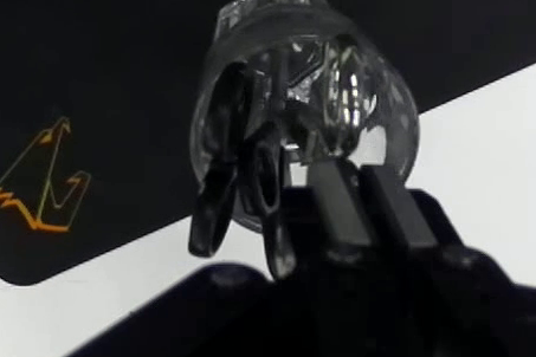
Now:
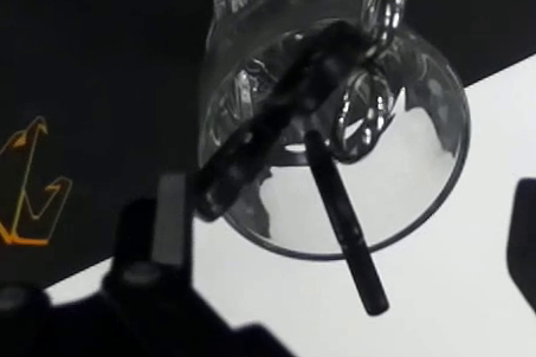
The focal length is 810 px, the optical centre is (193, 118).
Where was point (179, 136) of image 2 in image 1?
[179, 136]
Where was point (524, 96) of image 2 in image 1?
[506, 110]
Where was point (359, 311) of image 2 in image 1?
hidden
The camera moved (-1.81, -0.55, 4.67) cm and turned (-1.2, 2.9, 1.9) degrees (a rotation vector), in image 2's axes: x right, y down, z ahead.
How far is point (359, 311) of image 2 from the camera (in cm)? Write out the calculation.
Match in image 1: hidden, so can't triangulate
Estimated depth: about 40.4 cm
